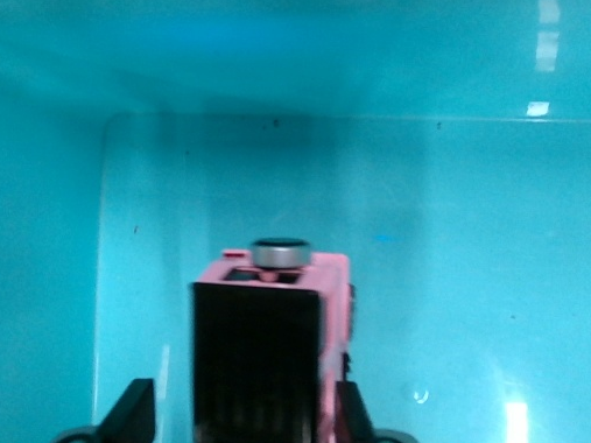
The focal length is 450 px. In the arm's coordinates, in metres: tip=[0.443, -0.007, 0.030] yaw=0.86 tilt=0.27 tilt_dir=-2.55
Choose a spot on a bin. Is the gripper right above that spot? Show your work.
Bin: at (430, 118)
Going straight down, the gripper lands at: (247, 401)
Gap right in the picture ≈ 0.065 m
Gap up in the picture ≈ 0.105 m
Picture right, in the arm's axes = (cos(yaw), sin(yaw)) = (cos(0.86), sin(0.86)) = (0.652, 0.758)
Picture up, in the arm's axes = (-sin(yaw), cos(yaw)) = (-0.758, 0.652)
Move = gap right × picture right + gap up × picture up = 0.065 × (0.652, 0.758) + 0.105 × (-0.758, 0.652) = (-0.037, 0.118) m
Goal = tip + move = (0.443, -0.007) + (-0.037, 0.118) = (0.406, 0.111) m
Distance to move = √((-0.037)² + 0.118²) = 0.124 m
Lined up (within 0.02 m)? 0.124 ≥ 0.02, so no
